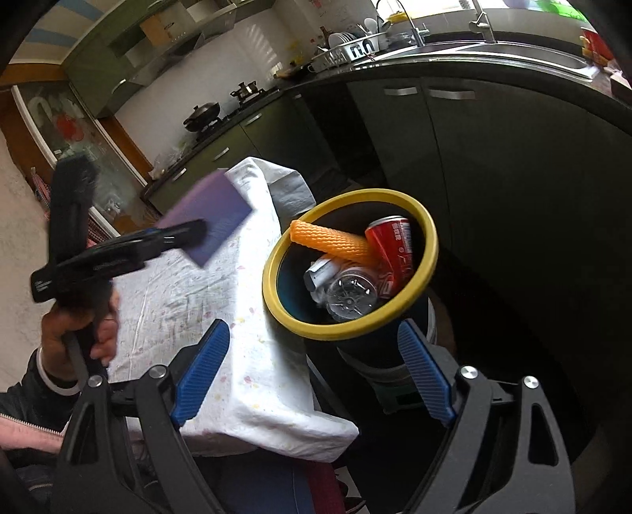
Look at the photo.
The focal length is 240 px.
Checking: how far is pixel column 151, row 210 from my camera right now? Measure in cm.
151.7 centimeters
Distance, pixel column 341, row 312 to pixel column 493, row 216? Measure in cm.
51.0 centimeters
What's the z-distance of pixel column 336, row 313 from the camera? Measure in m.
0.303 meters
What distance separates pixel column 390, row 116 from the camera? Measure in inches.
25.8 inches
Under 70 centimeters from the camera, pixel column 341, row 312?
yep
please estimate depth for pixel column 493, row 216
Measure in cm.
49.8 centimeters
